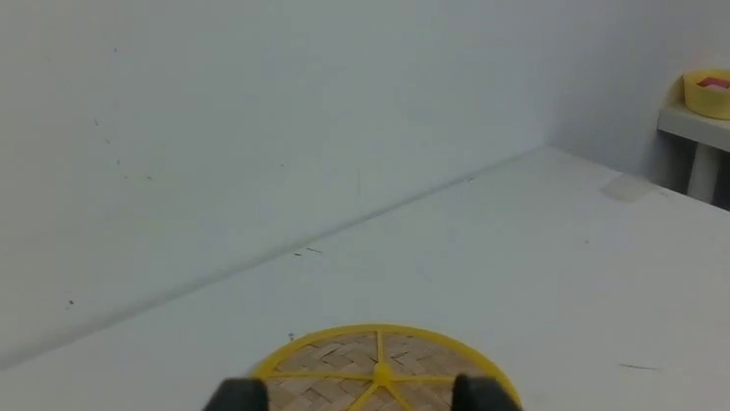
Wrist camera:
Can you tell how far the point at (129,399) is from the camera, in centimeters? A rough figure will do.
72
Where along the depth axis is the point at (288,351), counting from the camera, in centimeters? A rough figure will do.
75
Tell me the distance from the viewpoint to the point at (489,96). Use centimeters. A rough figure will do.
107
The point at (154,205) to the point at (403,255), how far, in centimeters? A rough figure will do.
27
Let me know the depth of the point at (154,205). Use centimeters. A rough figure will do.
81
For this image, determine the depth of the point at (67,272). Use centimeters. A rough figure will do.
78
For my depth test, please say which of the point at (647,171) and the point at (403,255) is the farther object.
point at (647,171)
